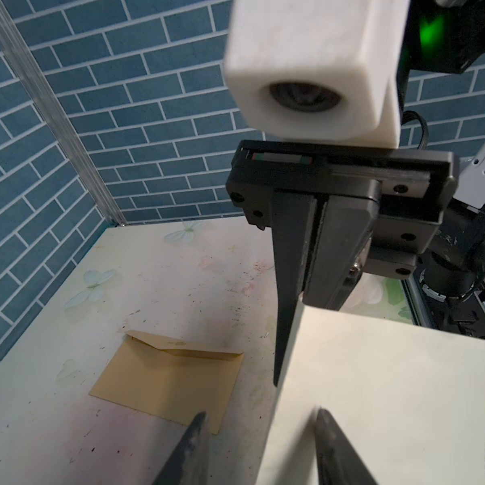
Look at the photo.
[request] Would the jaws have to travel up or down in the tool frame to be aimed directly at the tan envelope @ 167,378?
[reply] down
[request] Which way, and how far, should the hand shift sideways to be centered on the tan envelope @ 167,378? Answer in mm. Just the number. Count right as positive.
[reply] -136
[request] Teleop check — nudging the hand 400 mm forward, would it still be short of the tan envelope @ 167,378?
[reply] No.
